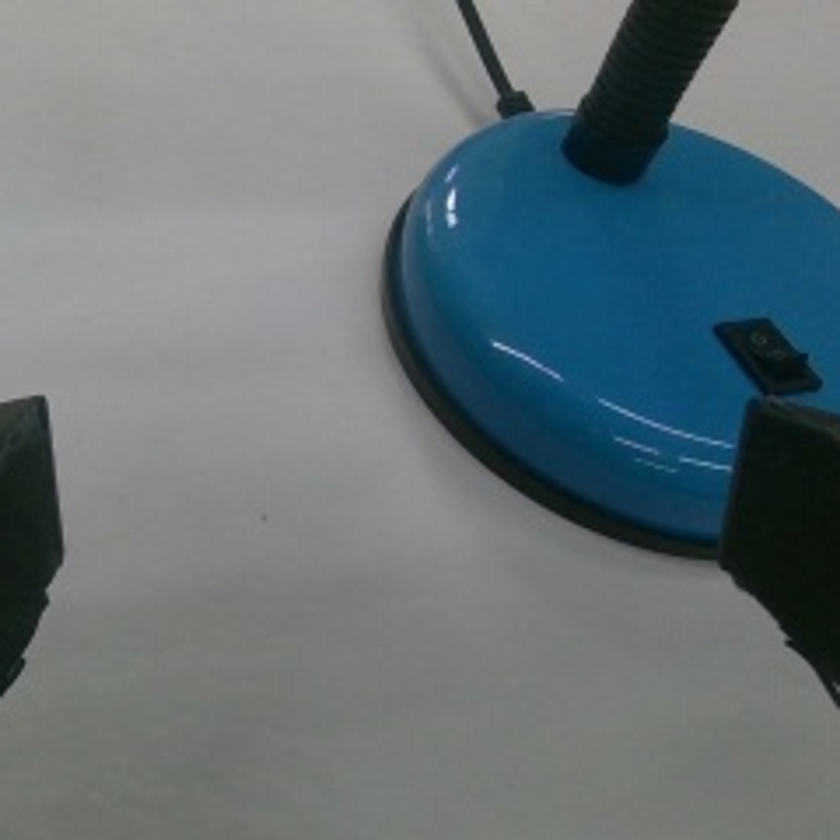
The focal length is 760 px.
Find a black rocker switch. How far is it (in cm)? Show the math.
Pixel: (771, 351)
Endpoints: (740, 320), (799, 394)
Size in the image = √((799 − 740)² + (394 − 320)²) = 95 px
True size ≈ 2.1 cm
Distance from the camera = focal length × true size / size in the image = 760 × 2.1 / 95 = 16.8 cm
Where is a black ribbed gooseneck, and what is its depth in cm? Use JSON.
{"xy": [642, 78], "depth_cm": 18.4}
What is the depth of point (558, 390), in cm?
16.0
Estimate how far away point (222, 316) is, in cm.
18.8
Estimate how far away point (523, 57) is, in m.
0.29
